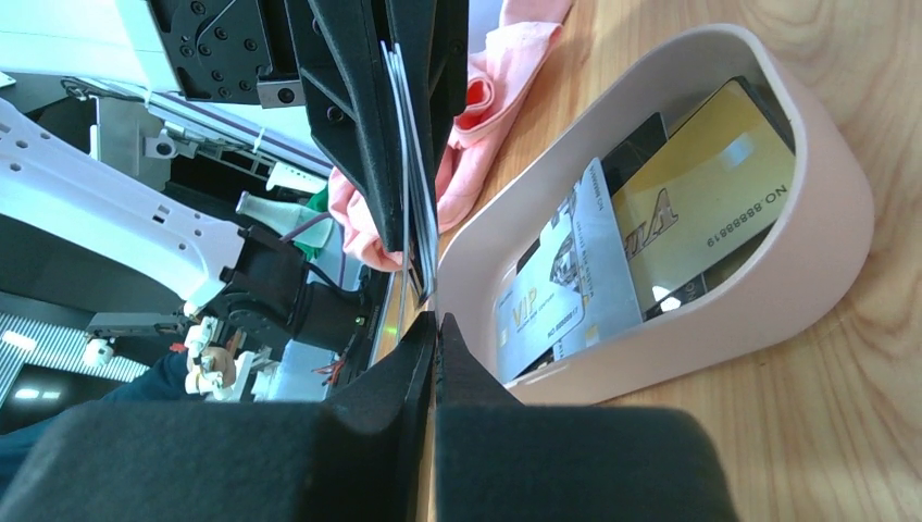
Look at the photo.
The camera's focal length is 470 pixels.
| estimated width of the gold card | 6cm |
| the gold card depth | 14cm |
